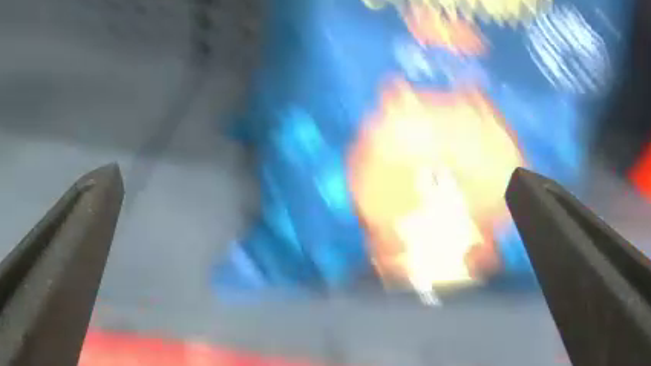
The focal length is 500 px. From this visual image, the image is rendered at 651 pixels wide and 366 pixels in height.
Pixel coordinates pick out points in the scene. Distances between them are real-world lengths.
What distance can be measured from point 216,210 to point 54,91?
0.606ft

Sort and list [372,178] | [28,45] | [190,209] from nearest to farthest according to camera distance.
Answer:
[372,178]
[190,209]
[28,45]

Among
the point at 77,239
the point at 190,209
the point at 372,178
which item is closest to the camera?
the point at 77,239

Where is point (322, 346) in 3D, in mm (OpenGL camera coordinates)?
(-2, -82, -248)

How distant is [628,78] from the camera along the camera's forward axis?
469 millimetres

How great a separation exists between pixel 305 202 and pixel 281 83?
0.194 feet

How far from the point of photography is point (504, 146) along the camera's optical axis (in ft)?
0.833

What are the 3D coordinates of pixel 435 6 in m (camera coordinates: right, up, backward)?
(0.051, 0.081, -0.239)

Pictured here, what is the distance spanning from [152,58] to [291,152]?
265 mm

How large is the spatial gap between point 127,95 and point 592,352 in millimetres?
374

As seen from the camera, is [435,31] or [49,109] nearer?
[435,31]

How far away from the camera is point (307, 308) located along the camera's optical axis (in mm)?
264

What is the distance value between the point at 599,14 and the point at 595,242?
215mm

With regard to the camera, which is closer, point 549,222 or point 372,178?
point 549,222

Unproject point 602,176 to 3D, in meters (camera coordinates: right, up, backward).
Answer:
(0.225, 0.004, -0.428)

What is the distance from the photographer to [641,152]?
1.545 feet

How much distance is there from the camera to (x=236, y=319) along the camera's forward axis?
0.250m

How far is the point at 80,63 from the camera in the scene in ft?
1.368

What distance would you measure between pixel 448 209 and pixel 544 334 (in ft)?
0.321

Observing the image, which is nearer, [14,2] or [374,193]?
[374,193]

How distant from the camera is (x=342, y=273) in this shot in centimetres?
25.8

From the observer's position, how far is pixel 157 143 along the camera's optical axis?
1.143ft

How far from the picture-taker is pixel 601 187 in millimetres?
415
